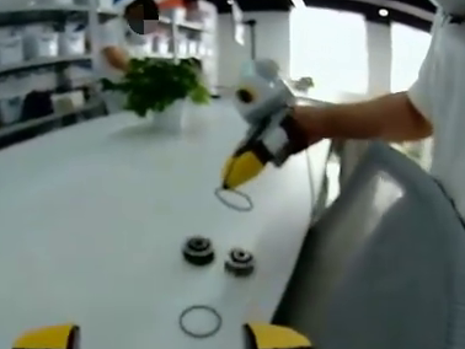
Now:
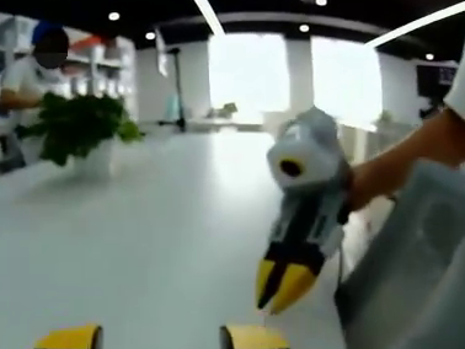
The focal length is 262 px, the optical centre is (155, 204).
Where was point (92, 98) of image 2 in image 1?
[171, 65]
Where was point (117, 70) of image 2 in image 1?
[198, 32]
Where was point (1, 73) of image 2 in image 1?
[84, 30]
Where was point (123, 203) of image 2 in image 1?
[186, 149]
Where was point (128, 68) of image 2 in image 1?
[209, 31]
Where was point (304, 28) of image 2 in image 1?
[383, 13]
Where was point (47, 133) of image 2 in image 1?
[131, 90]
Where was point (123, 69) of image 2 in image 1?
[204, 32]
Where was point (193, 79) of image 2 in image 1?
[271, 49]
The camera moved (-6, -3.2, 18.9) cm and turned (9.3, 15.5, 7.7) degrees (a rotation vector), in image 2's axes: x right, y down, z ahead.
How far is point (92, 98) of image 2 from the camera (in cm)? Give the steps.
Match in image 1: (171, 65)
Lens distortion: too large to triangulate
Depth ≈ 73.5 cm
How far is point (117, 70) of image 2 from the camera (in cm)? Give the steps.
Match in image 1: (198, 32)
Lens distortion: too large to triangulate
Depth ≈ 392.6 cm
